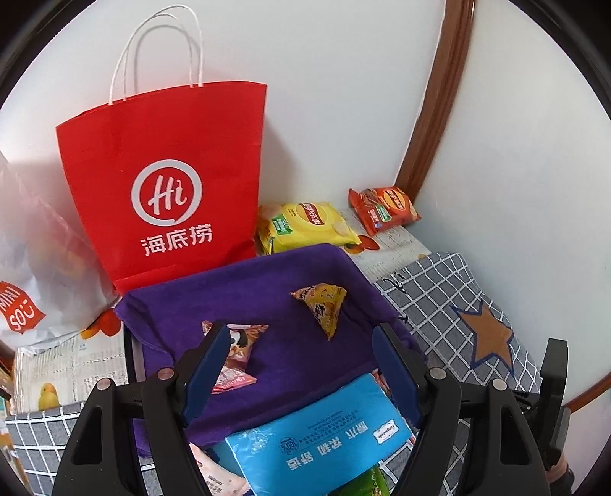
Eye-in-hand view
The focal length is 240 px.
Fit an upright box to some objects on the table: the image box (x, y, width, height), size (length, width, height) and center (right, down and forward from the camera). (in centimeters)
yellow chip bag: [291, 283, 56, 58]; [7.7, 2.7, 6.5]; [1.8, 7.0, 29.5] cm

